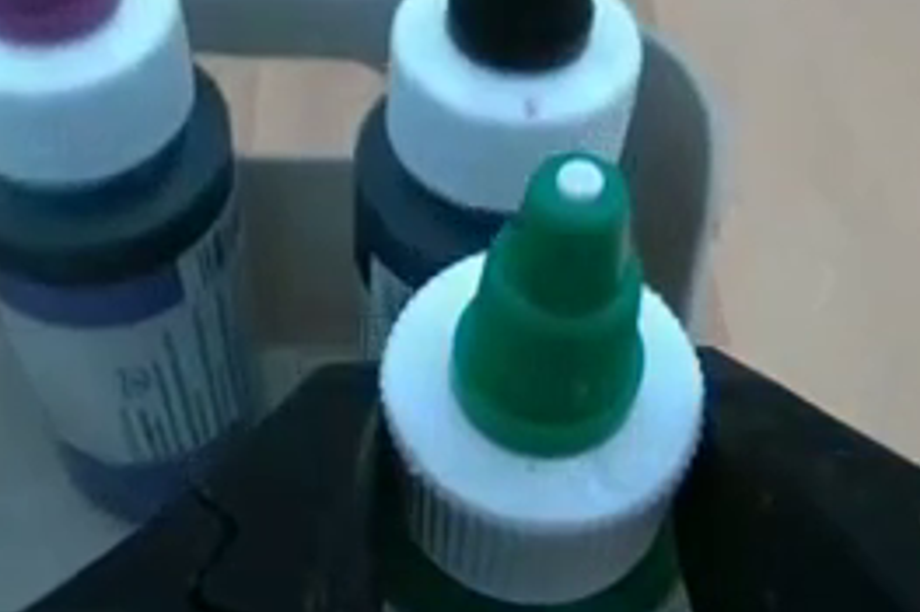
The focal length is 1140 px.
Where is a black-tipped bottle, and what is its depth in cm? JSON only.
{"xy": [519, 47], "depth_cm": 11.3}
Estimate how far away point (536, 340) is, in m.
0.080
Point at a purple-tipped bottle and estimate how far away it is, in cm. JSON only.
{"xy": [89, 141], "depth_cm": 11.9}
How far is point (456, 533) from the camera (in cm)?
8.9
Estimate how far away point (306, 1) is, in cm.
15.2
